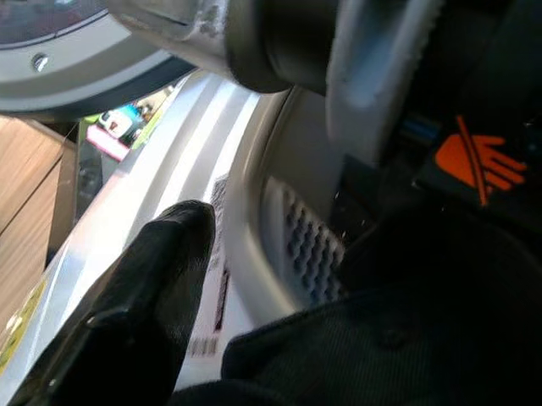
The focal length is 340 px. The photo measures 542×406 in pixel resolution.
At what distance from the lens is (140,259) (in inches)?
2.62

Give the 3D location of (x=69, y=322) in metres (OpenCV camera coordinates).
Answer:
(-0.036, 0.022, 0.061)

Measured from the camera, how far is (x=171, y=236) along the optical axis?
0.245ft

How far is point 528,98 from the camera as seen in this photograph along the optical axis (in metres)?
0.056

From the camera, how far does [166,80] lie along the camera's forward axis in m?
0.228

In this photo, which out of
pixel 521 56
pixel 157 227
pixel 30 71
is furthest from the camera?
pixel 30 71

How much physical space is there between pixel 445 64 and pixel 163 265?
65mm

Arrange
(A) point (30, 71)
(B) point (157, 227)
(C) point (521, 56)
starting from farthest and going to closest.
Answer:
(A) point (30, 71) > (B) point (157, 227) > (C) point (521, 56)

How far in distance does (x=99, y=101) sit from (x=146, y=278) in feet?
0.705

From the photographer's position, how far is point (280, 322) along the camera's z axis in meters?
0.084

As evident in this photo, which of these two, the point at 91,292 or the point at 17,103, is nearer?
the point at 91,292

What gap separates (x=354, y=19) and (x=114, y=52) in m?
0.196

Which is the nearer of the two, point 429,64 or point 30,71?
point 429,64

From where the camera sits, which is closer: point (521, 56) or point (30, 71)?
point (521, 56)

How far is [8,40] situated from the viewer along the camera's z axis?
0.668ft

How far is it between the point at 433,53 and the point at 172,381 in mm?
83

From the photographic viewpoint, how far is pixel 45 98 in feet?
0.755

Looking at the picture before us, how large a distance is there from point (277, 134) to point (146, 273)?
5.20 inches

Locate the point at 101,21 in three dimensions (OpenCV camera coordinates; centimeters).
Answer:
(-10.0, -10.4, 20.0)

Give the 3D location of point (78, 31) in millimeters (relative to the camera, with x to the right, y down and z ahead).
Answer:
(-116, -99, 203)

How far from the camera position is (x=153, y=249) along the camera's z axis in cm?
6.9

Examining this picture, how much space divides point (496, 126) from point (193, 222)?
69 mm

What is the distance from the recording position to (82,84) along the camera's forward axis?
22.4 centimetres
